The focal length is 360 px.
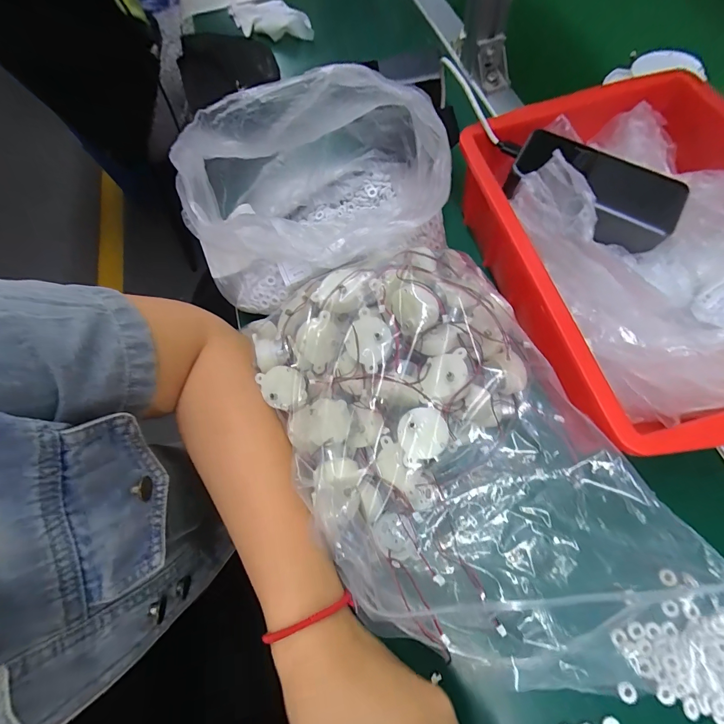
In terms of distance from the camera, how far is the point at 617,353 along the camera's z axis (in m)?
0.25

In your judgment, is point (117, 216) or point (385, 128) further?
point (117, 216)

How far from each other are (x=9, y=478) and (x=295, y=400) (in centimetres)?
15.5

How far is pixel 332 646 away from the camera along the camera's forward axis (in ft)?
0.66

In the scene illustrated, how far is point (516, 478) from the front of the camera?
205mm

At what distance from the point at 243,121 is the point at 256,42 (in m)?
0.42

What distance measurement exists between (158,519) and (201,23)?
2.347 ft

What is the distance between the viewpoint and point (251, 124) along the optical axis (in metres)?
0.22

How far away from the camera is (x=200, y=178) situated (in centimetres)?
31.3

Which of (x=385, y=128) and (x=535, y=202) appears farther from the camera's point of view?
(x=385, y=128)

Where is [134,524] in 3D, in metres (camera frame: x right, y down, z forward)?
(-0.142, 0.102, 0.227)

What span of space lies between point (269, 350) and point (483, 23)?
1.531 ft

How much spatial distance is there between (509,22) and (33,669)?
0.70 metres

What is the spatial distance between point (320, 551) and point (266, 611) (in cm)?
4.5

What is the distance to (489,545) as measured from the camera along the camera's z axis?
0.19 m

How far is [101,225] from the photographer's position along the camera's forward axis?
1616 millimetres

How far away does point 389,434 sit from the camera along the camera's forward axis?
0.848ft

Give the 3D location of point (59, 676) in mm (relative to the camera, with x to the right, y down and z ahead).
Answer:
(-159, 165, 191)

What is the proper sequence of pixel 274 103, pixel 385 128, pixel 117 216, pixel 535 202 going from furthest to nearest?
pixel 117 216
pixel 385 128
pixel 535 202
pixel 274 103

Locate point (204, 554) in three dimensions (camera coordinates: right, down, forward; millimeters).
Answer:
(-134, 163, 308)

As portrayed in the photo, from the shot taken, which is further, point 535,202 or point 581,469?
point 535,202

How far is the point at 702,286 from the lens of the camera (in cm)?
26.8

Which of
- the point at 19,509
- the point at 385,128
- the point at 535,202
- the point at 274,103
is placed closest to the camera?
the point at 19,509
